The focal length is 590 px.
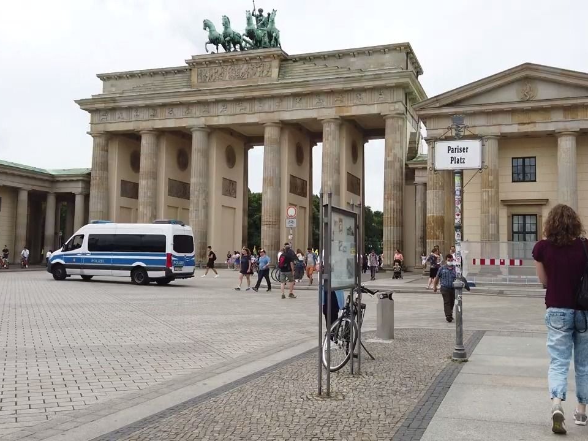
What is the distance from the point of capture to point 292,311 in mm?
16684

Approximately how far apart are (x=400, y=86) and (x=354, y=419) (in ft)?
129

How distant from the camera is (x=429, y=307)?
1823 cm

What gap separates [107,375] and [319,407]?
311cm

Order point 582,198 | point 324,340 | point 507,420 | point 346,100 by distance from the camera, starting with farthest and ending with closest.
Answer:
1. point 346,100
2. point 582,198
3. point 324,340
4. point 507,420

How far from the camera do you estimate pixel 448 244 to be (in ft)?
115

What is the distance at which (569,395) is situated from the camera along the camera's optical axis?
654cm

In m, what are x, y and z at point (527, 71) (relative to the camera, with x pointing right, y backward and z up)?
(13.03, -32.58, 8.31)

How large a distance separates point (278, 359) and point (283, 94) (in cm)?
3856

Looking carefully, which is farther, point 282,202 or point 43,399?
point 282,202

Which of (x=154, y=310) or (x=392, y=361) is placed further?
(x=154, y=310)

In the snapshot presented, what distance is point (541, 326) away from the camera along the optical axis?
516 inches

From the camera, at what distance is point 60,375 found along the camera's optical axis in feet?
25.0

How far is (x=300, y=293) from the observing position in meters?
24.7

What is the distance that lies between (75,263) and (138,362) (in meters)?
22.7

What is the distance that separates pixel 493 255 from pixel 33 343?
21.4 meters

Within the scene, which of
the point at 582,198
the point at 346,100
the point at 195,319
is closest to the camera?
the point at 195,319

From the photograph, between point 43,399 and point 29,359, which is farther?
point 29,359

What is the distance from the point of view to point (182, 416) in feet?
18.9

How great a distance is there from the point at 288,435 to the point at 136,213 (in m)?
53.2

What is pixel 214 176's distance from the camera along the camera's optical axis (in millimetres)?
49712

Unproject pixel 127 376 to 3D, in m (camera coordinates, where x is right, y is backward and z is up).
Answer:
(-2.13, -7.67, -2.00)

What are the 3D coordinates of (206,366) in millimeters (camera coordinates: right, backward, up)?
(-1231, -8394, -2064)
